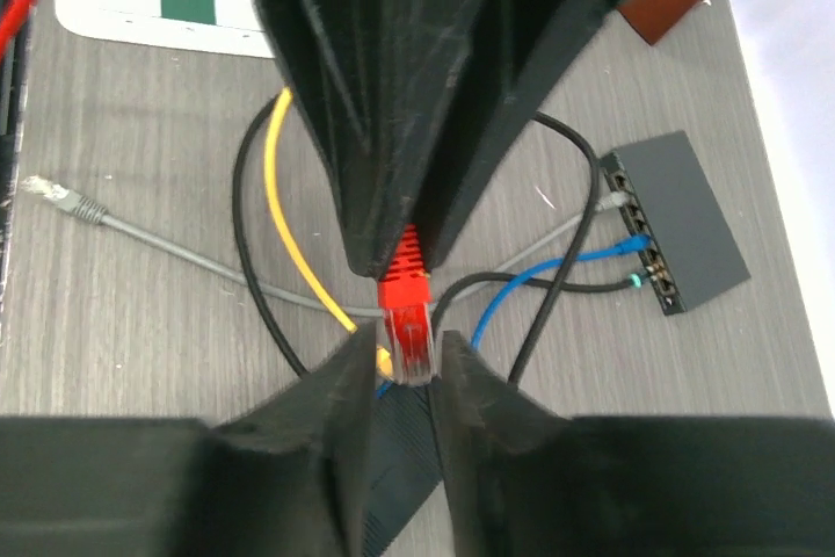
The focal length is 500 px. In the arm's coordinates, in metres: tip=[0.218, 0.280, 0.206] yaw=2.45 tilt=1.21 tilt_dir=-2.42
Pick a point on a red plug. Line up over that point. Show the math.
Red plug: pixel (401, 289)
Spot straight below the gripper: (406, 336)
Error right in the image: about -0.008 m
Error up in the image: about 0.011 m
Image right, in the arm's axes = (cos(yaw), sin(yaw)) = (cos(2.45), sin(2.45)) = (-0.770, 0.638)
Image up, in the arm's axes = (-sin(yaw), cos(yaw)) = (-0.638, -0.770)
Move = error right * image right + error up * image up = -0.008 * (-0.770, 0.638) + 0.011 * (-0.638, -0.770) = (-0.001, -0.014) m
New position = tip + move = (0.218, 0.280) + (-0.001, -0.014) = (0.217, 0.266) m
Distance to move = sqrt((-0.001)^2 + (-0.014)^2) = 0.014 m
Lined up to begin with (within 0.02 m)? 0.014 < 0.02, so yes
